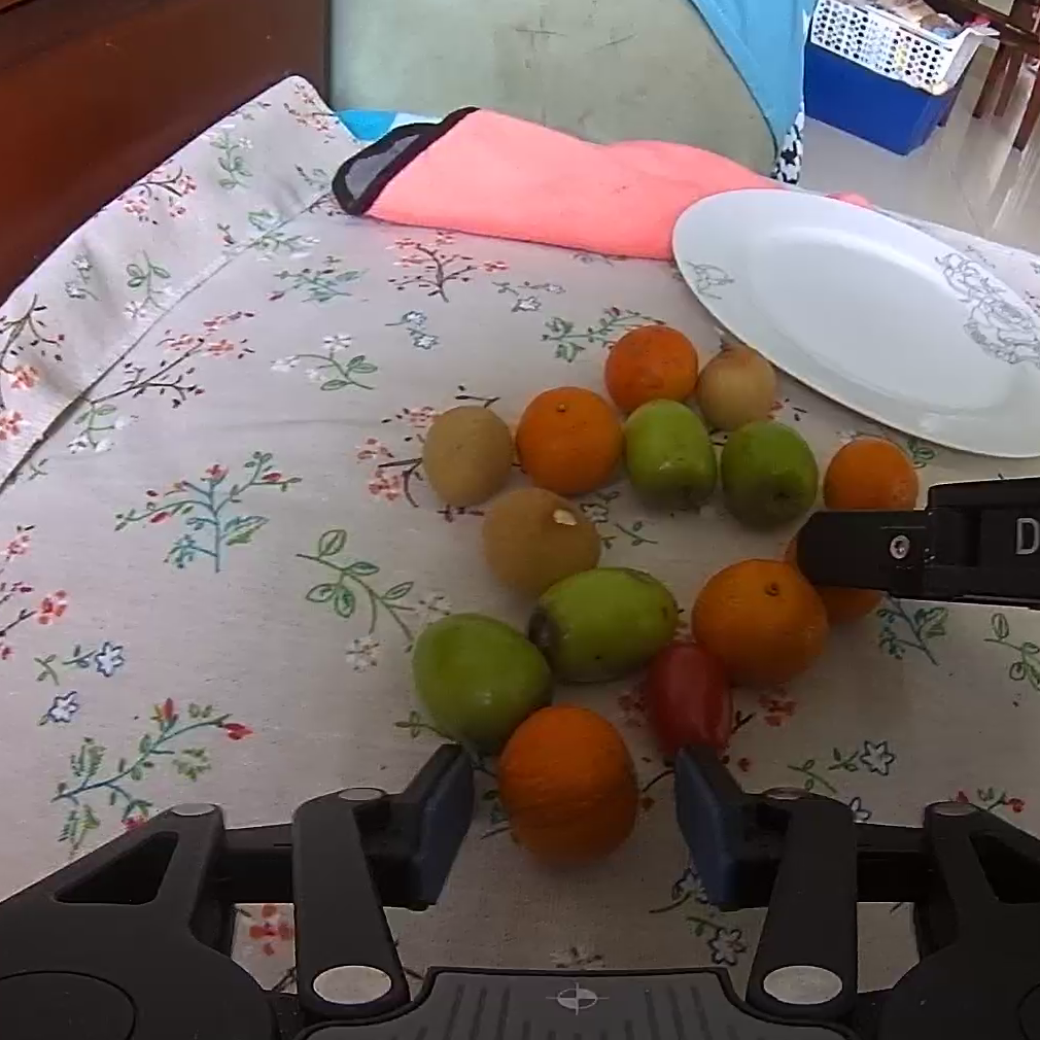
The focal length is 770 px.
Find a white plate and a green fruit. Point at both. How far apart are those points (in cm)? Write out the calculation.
White plate: pixel (856, 303), depth ~ 32.6 cm
Green fruit: pixel (598, 624), depth ~ 17.7 cm
Offset in the image plane ~ 18.6 cm
Depth offset = 32.6 - 17.7 = 14.9 cm
Distance = sqrt(offset in the image plane**2 + depth offset**2) = sqrt(18.6**2 + 14.9**2) = 23.8 cm
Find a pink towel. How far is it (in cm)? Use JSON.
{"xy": [484, 173], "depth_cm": 31.9}
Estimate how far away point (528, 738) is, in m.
0.153
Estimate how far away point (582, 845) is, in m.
0.149
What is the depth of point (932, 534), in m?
0.121
